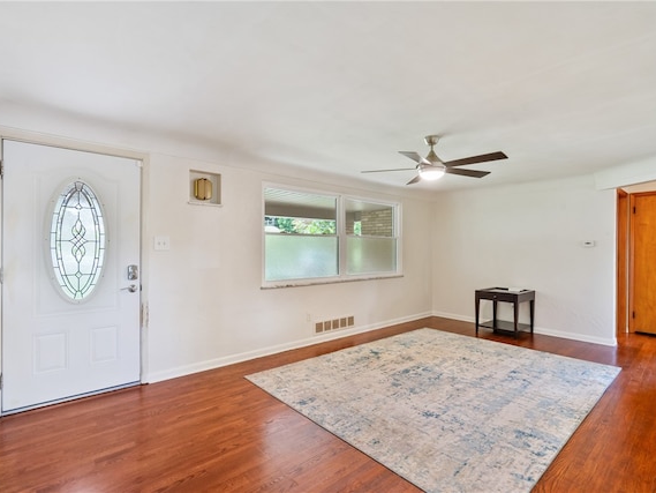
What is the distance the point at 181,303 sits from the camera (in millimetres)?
3754

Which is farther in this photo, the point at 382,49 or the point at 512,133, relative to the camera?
the point at 512,133

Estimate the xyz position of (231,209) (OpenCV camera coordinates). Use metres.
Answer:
(-1.10, -0.42, 4.14)

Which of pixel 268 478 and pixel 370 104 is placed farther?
pixel 370 104

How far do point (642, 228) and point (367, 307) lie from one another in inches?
172

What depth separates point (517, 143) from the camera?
353cm

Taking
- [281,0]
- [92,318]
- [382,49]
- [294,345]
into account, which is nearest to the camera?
[281,0]

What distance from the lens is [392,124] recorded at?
3040mm

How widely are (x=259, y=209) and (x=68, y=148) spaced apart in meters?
1.91

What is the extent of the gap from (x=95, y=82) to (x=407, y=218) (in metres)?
4.99

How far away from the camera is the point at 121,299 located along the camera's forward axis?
11.1 ft

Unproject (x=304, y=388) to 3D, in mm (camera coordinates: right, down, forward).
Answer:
(-210, 1308, 3331)

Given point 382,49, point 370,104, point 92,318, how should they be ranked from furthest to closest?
point 92,318 > point 370,104 > point 382,49

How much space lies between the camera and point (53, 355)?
304 cm

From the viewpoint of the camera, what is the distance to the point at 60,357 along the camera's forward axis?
3.07m

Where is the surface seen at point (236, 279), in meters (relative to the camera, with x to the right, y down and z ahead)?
(-1.05, 0.39, 4.18)

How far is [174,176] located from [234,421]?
2.41m

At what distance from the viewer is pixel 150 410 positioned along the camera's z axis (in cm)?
294

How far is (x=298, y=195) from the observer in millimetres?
4873

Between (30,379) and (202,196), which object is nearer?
(30,379)

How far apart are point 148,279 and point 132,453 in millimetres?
1620

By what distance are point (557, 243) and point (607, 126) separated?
106 inches

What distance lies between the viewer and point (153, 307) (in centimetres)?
356
